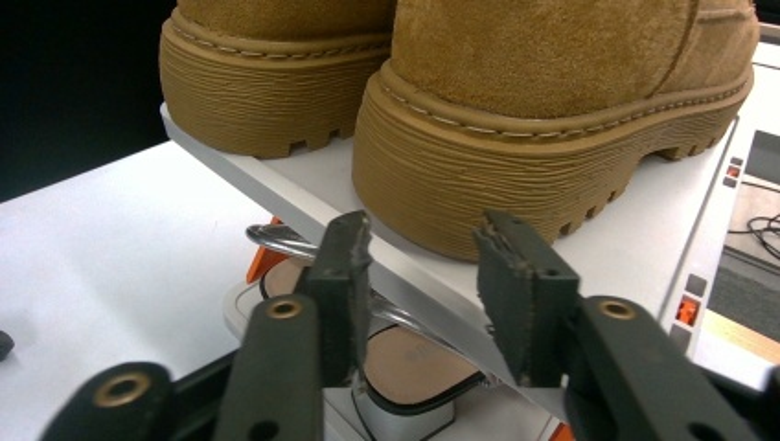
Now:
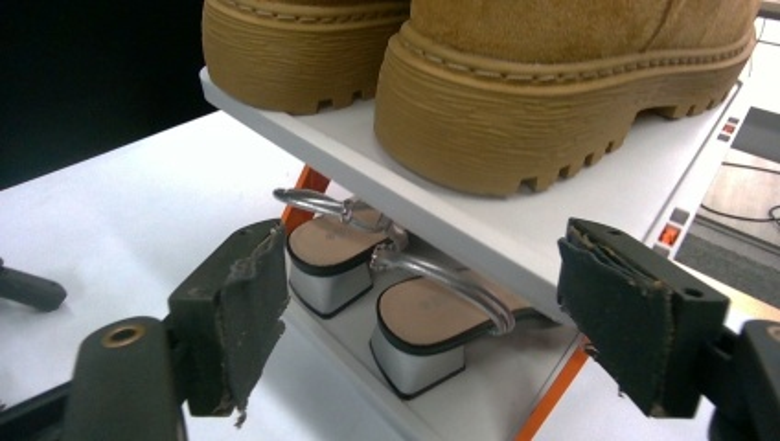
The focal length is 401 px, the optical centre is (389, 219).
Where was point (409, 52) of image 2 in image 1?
[390, 99]
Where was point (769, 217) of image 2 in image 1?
[748, 229]
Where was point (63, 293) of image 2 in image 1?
[10, 341]
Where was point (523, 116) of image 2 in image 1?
[521, 177]
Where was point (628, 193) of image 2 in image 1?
[636, 256]
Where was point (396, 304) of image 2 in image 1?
[379, 356]
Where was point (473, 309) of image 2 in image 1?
[460, 360]
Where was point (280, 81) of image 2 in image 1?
[246, 124]
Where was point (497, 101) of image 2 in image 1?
[491, 161]
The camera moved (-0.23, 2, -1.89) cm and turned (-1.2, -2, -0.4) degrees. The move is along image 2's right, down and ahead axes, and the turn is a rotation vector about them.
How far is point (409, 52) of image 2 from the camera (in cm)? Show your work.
In image 1: (390, 99)
Lens distortion: small
Without the rotation = (390, 99) rotated by (1.2, 2, 0.4) degrees = (405, 90)
Parallax in y = 90 - 52 = 38 px
Pixels from centre = 90 - 219 = -129 px
Depth = (focal length · move down - pixels from centre · move ahead) / parallax = (401 · 2 - (-129) · (-1.89)) / 38 = (802 - 243.81) / 38 = 558.19 / 38 = 14.7 cm
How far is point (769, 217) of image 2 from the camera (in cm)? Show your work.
In image 1: (748, 229)
Lens distortion: small
Without the rotation = (748, 229) rotated by (1.2, 2, 0.4) degrees = (774, 223)
Parallax in y = 223 - 217 = 6 px, too small to triangulate
Depth by eye ≈ 146.0 cm
